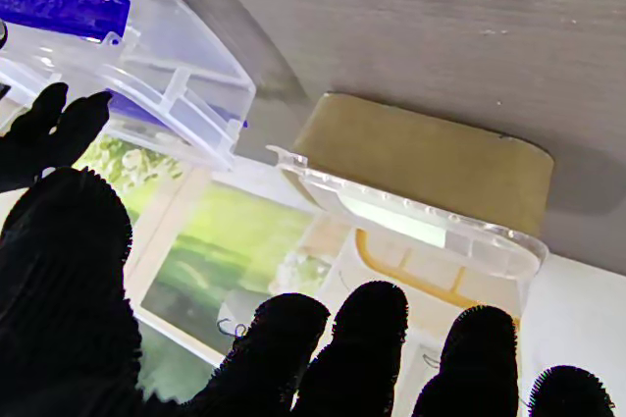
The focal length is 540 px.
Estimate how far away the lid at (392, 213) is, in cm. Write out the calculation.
Physical span ≈ 14.6 cm
Endpoints: (297, 180), (539, 265)
Apparent span = √((539 − 297)² + (265 − 180)²) = 256 px
Depth = focal length × physical span ÷ apparent span = 540 × 14.6 ÷ 256 = 30.8 cm
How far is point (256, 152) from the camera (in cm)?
56.8
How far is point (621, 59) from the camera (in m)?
0.198
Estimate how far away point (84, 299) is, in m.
0.070
